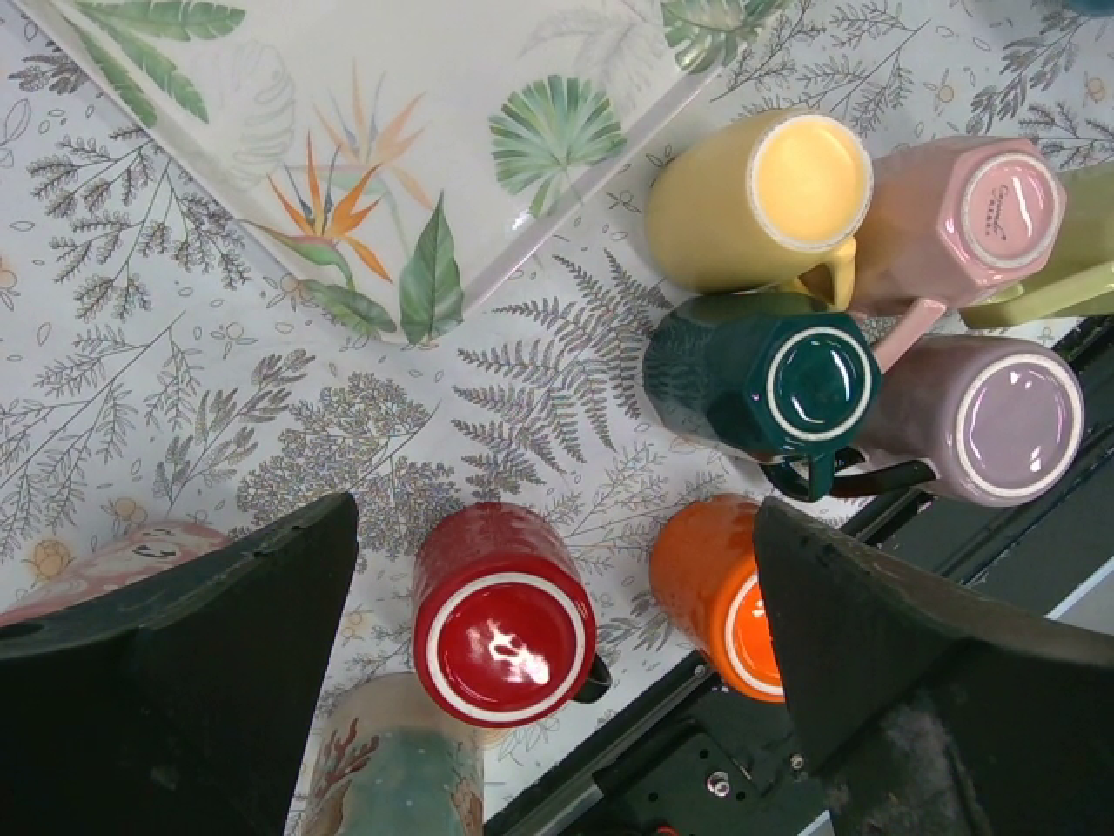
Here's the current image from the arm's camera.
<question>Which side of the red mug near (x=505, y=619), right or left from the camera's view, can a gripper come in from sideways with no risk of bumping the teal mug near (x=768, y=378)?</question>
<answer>left</answer>
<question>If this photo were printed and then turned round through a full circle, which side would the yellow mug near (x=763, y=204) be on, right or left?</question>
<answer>right</answer>
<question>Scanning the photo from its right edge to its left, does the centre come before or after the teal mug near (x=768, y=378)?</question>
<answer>after</answer>
